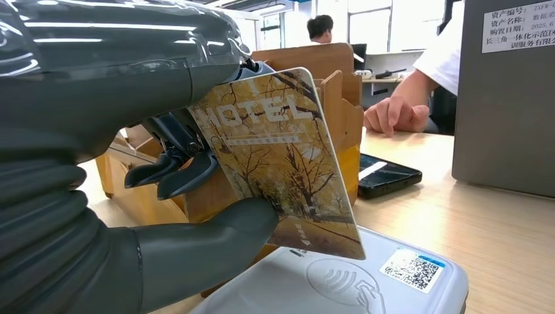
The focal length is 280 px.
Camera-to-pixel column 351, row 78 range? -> About 9.6 inches
